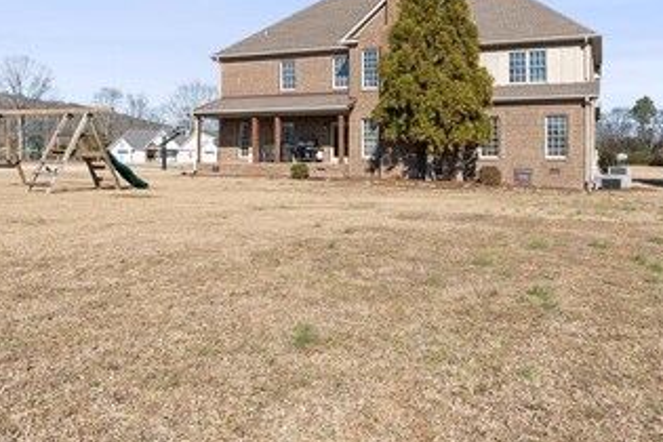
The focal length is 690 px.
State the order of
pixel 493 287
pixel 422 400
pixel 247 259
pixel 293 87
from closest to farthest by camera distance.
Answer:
pixel 422 400, pixel 493 287, pixel 247 259, pixel 293 87

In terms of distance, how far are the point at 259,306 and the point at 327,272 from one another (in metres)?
1.72

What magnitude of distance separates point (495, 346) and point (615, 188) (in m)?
24.0

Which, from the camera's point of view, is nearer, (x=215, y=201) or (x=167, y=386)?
(x=167, y=386)

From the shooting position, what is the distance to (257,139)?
31.7 metres

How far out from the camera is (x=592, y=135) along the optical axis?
27563 mm

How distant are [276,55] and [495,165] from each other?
1168cm

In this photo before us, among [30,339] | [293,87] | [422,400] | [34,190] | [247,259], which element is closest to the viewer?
[422,400]

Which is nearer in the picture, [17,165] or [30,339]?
[30,339]

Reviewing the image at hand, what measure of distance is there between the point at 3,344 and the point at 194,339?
1.43m

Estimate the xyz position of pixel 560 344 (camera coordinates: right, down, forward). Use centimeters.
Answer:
(181, 96, 546)

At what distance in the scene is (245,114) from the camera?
30775 mm

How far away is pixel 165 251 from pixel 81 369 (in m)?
4.81

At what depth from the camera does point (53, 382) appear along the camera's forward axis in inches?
184

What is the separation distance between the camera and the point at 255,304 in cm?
664

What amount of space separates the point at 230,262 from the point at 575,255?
187 inches

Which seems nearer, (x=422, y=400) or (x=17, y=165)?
(x=422, y=400)

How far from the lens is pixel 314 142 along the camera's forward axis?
3148 cm

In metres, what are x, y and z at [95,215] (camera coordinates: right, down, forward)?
(-4.84, -0.15, 14.46)

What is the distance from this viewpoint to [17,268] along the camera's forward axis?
8387 mm

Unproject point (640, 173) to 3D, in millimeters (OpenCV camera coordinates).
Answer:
(20452, -3160, 44451)

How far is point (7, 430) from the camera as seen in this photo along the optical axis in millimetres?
3969

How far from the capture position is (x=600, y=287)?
7540mm
